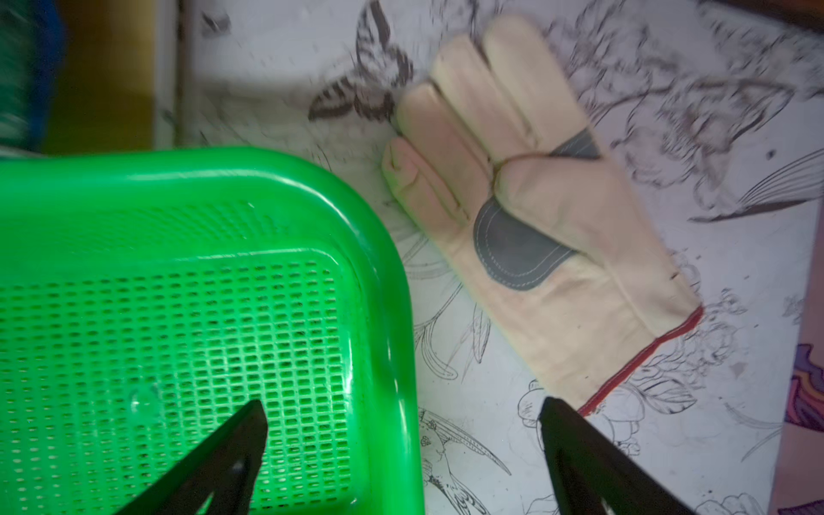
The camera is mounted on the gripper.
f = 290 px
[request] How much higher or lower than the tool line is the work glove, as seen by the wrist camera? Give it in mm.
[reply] 21 millimetres up
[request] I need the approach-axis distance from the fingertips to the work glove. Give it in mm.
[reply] about 127 millimetres
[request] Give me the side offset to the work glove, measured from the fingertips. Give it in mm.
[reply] 88 millimetres right
